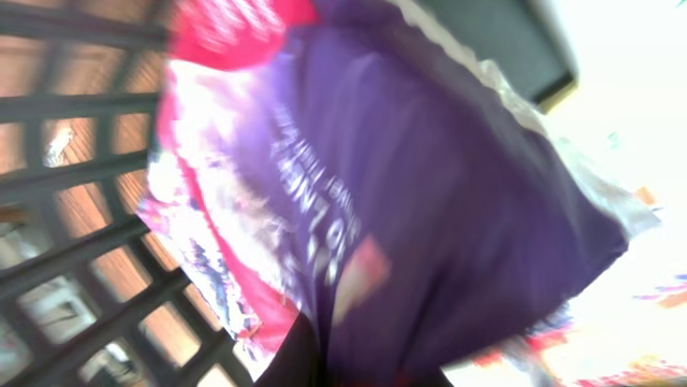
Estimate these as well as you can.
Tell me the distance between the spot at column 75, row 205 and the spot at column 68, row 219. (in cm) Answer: I get 0.6 cm.
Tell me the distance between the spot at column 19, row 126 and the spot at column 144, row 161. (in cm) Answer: I get 5.0 cm.
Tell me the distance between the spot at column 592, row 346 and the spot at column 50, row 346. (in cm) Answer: I get 19.8 cm.
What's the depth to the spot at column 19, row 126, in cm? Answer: The depth is 11.2 cm.
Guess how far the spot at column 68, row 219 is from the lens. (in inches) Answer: Estimated at 5.3 in.
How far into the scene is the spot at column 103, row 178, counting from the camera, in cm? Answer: Maybe 14.6 cm.
